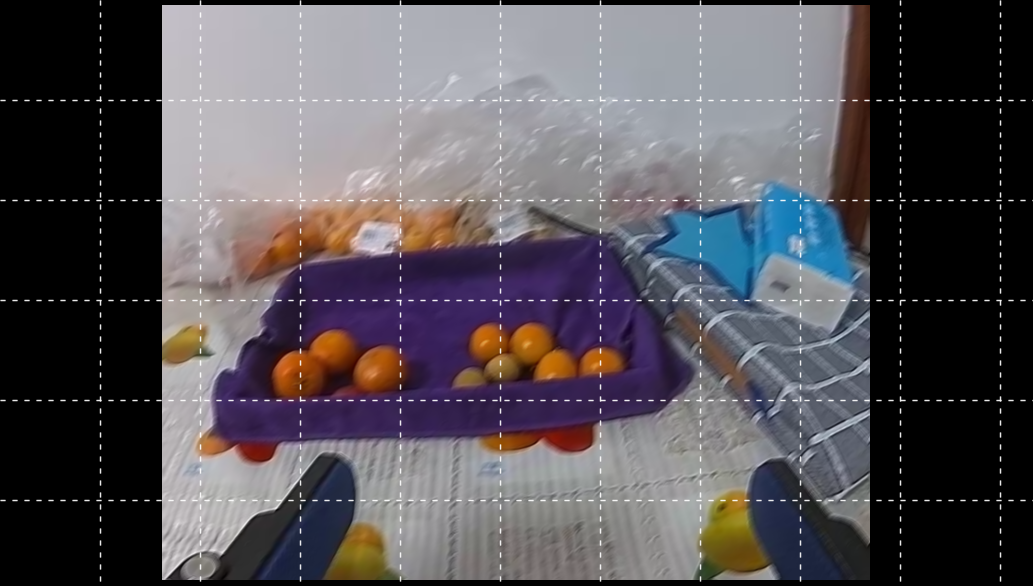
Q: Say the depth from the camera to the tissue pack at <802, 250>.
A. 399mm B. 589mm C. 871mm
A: A
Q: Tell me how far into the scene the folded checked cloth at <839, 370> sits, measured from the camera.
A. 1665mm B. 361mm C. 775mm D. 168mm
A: B
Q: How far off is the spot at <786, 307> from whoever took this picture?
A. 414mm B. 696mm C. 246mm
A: A
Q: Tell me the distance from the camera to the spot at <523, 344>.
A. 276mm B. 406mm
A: B
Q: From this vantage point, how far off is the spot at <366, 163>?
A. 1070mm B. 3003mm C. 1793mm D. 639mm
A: D
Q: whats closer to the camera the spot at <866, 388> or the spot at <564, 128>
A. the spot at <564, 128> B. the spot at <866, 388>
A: B
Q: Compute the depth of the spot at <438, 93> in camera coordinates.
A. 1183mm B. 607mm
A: B
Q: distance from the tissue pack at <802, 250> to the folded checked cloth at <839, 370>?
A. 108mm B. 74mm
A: A
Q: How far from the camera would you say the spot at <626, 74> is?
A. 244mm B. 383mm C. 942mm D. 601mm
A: D
